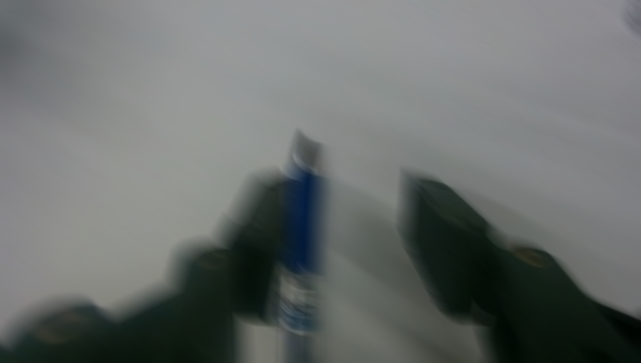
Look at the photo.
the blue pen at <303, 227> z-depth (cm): 13
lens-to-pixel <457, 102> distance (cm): 14
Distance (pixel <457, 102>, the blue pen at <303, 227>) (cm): 8
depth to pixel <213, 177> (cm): 15
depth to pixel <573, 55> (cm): 13
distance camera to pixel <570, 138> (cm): 12
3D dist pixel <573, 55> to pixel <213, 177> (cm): 16
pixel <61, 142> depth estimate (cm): 18
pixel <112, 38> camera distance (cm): 20
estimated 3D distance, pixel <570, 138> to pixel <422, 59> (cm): 7
